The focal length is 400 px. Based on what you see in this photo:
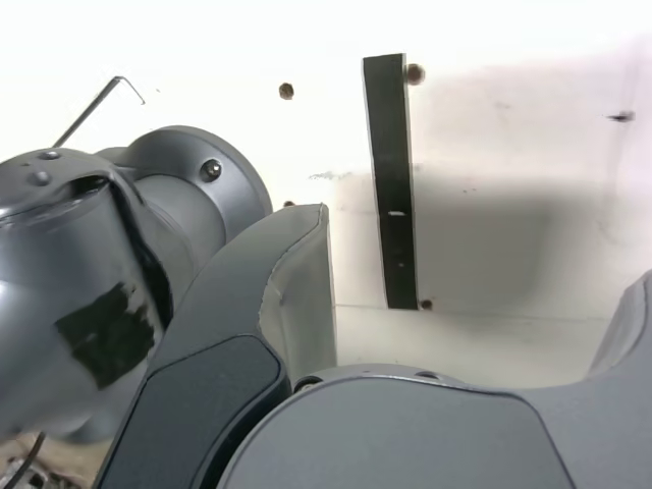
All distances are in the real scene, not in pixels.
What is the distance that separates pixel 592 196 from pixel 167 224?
20.6 centimetres

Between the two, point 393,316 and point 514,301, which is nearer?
point 514,301

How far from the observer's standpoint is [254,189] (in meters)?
0.23

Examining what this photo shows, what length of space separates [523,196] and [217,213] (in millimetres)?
163

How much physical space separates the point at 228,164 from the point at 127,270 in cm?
8.7

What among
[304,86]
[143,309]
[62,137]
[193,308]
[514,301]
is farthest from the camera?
[62,137]

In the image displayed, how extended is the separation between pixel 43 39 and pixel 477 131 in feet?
0.81

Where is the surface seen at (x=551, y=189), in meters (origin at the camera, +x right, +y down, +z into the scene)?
(0.112, -0.027, 0.193)

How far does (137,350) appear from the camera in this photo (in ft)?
0.55

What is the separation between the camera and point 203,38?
0.20m

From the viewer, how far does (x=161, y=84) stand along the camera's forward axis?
0.727 ft

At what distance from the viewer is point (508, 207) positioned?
0.667ft

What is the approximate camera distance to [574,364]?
24.1 cm

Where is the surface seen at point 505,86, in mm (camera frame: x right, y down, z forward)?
(82, -71, 176)

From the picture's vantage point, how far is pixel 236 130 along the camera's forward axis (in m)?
0.22

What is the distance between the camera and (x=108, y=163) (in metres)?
0.16

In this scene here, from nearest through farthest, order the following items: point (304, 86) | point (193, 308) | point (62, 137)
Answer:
point (193, 308) → point (304, 86) → point (62, 137)

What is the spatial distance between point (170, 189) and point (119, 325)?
0.267ft

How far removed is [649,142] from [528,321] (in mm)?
112

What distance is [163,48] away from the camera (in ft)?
0.69

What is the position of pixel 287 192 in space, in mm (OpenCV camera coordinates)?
(-21, -31, 235)

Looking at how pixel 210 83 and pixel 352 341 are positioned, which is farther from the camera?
pixel 352 341
